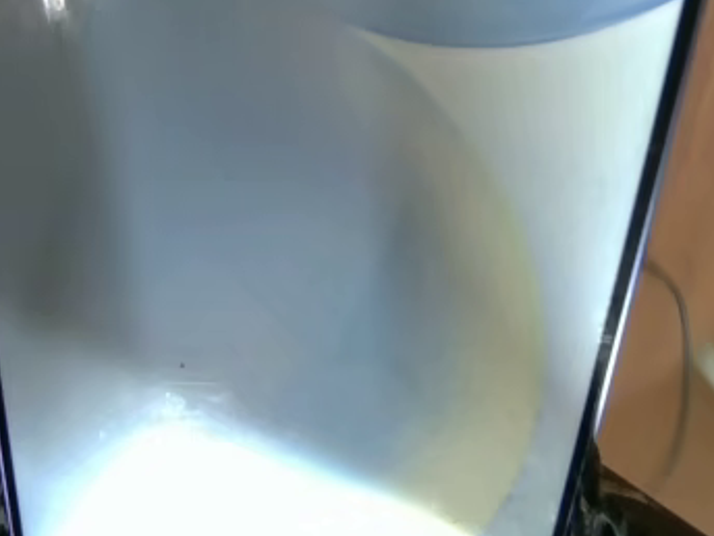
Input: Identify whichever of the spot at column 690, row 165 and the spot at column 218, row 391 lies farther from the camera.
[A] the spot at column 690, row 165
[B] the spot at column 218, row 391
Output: [A]
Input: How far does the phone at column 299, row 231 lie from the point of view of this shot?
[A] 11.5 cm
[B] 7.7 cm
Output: [B]
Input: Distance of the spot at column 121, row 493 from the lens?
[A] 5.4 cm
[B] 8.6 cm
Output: [B]
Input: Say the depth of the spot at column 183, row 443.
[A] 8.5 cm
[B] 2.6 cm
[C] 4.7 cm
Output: [A]
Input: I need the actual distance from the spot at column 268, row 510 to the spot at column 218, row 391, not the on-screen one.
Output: 1.9 cm
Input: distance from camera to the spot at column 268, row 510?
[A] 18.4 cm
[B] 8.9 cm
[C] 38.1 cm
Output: [B]
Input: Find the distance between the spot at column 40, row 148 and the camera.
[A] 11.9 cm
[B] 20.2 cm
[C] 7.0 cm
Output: [C]
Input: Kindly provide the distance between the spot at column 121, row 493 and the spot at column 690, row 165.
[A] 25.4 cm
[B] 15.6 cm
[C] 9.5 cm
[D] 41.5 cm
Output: [D]
